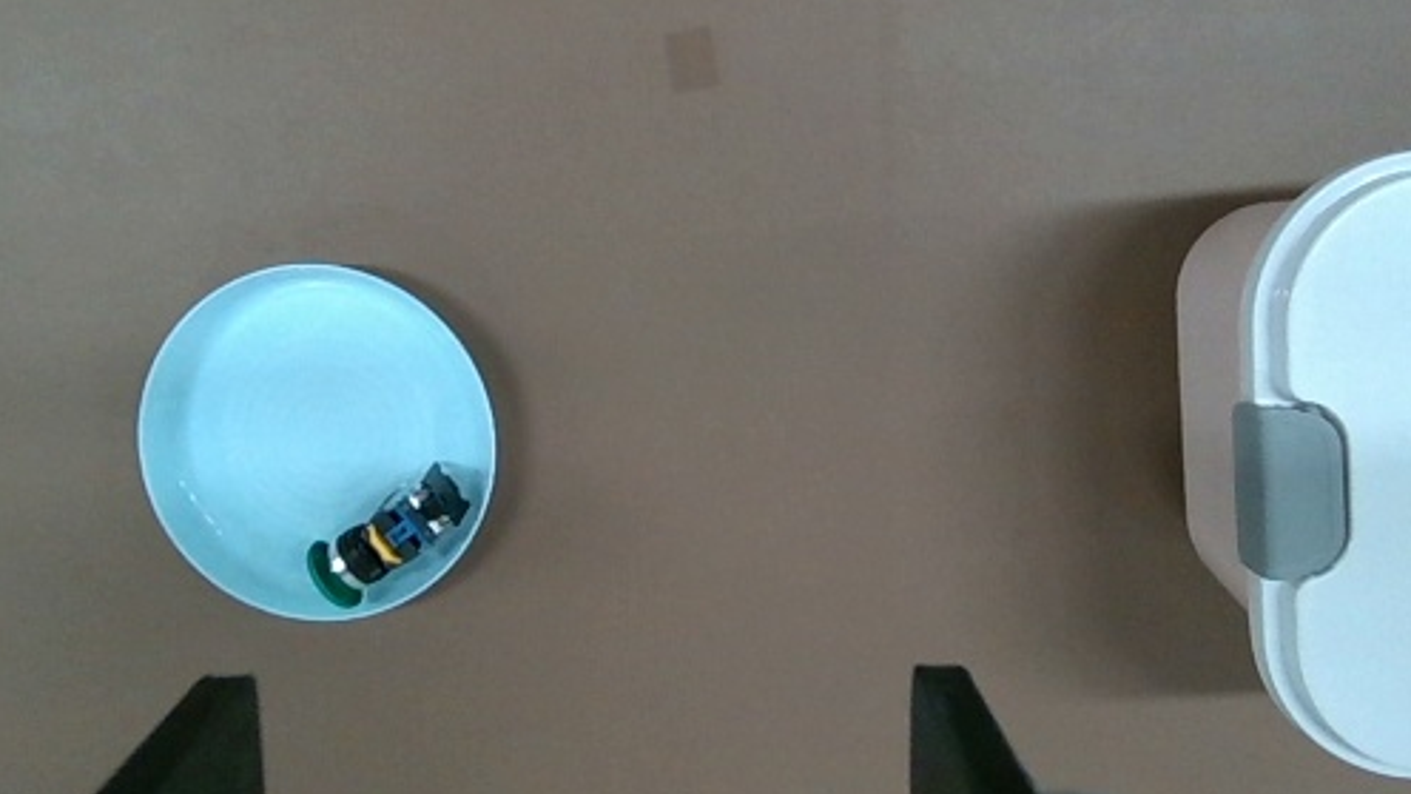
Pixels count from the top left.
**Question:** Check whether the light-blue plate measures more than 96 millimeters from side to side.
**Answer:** Yes

